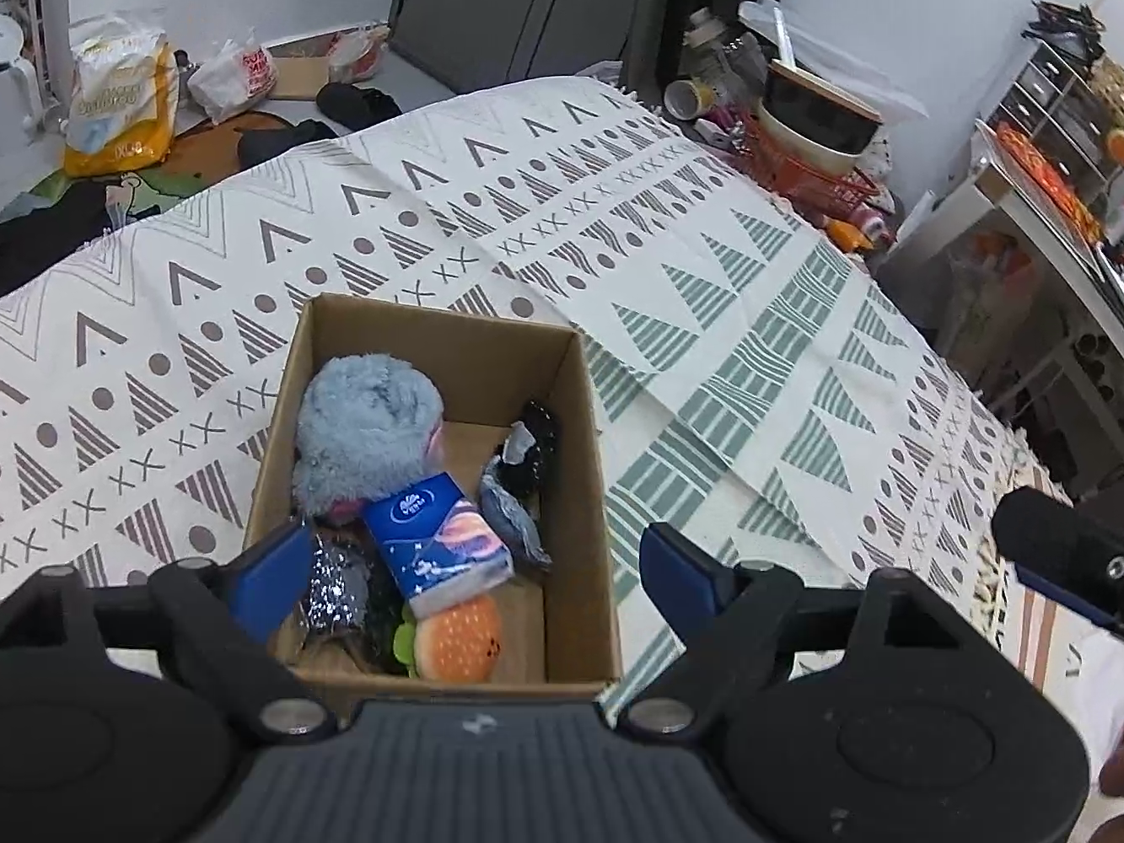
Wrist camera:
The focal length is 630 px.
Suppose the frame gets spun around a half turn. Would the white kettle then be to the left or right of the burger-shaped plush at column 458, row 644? right
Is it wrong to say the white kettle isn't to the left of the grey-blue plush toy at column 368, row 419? yes
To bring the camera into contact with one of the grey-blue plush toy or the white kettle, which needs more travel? the white kettle
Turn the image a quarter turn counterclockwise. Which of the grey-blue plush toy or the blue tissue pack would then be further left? the grey-blue plush toy
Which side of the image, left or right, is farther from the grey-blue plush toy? right
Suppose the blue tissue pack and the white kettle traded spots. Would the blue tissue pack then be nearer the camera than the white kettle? no
